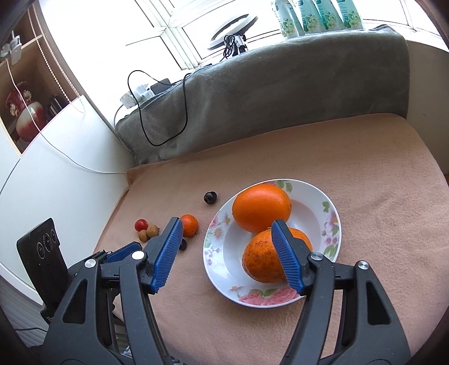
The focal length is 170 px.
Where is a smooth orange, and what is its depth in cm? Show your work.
Position in the image: (264, 203)
Edges: (234, 218), (287, 195)
Apparent size = sqrt((287 - 234)^2 + (218 - 195)^2) = 58 px
Physical size ≈ 7.4 cm
Depth = focal length * physical size / apparent size = 170 * 7.4 / 58 = 21.7 cm
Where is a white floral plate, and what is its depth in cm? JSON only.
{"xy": [314, 213], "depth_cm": 20.0}
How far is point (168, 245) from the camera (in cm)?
9.0
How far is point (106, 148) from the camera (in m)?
0.50
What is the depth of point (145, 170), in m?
0.56
